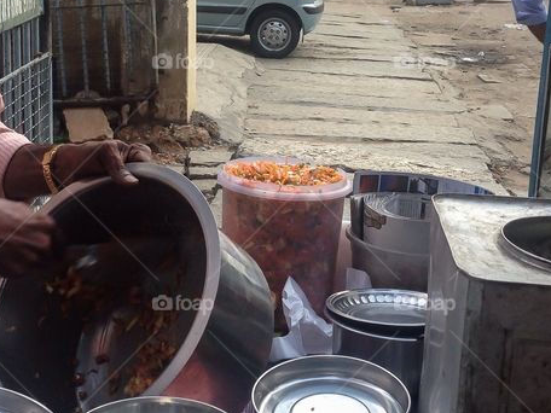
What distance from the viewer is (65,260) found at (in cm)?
178

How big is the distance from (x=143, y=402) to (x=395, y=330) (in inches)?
29.8

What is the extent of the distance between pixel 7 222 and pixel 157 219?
0.51 m

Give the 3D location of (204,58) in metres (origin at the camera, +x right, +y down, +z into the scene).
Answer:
(-0.84, -1.76, 10.37)

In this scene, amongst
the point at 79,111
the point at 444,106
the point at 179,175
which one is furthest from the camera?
the point at 444,106

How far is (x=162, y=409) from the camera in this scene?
1.32 meters

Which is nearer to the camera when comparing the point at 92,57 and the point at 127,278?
the point at 127,278

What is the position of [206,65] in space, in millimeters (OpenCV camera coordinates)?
(-797, -1621, 10058)

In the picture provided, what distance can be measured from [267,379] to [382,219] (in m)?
0.93

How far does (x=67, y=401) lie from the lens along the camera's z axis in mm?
1777

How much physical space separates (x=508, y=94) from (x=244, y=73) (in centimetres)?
322

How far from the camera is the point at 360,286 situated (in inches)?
97.3

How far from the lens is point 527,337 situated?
3.79 ft

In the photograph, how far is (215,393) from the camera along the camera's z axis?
1.60 m

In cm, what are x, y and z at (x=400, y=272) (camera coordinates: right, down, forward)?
(33, 17, 242)

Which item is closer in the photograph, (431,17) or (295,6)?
(295,6)

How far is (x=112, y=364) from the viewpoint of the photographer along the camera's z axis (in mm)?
1811

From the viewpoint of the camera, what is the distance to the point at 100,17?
23.3 feet

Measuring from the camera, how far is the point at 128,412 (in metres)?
1.30

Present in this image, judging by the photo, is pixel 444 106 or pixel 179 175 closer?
pixel 179 175

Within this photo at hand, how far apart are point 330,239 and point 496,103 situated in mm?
8406

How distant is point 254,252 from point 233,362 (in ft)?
3.19

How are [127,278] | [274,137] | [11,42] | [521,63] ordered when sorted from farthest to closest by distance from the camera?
1. [521,63]
2. [274,137]
3. [11,42]
4. [127,278]
